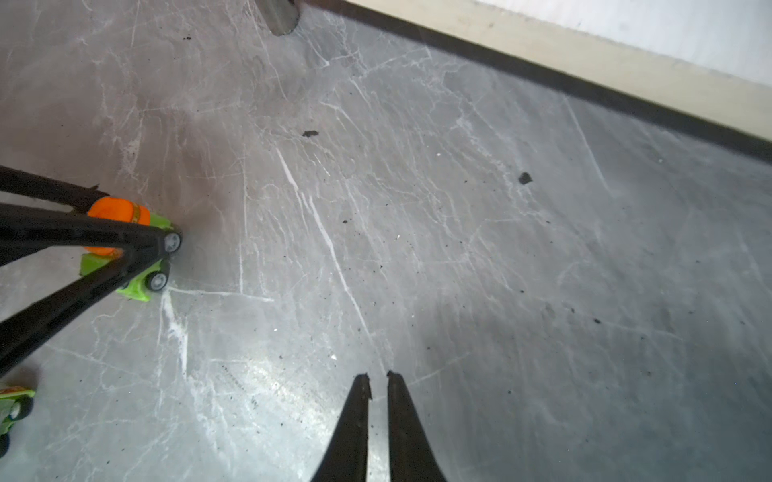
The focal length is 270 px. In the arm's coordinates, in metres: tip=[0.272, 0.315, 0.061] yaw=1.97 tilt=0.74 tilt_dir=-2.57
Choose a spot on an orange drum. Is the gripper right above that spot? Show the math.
Orange drum: pixel (111, 208)
Spot straight below the gripper: (389, 361)
Gap right in the image ≈ -0.141 m
Gap up in the image ≈ 0.072 m
Image right, in the arm's axes = (cos(yaw), sin(yaw)) = (cos(1.97), sin(1.97)) = (-0.389, 0.921)
Image up, in the arm's axes = (-sin(yaw), cos(yaw)) = (-0.921, -0.389)
Move = gap right × image right + gap up × image up = -0.141 × (-0.389, 0.921) + 0.072 × (-0.921, -0.389) = (-0.011, -0.158) m
Goal = tip + move = (0.272, 0.315) + (-0.011, -0.158) = (0.261, 0.157) m
Distance to move = √((-0.011)² + (-0.158)²) = 0.158 m
Lined up (within 0.02 m)? 0.158 ≥ 0.02, so no
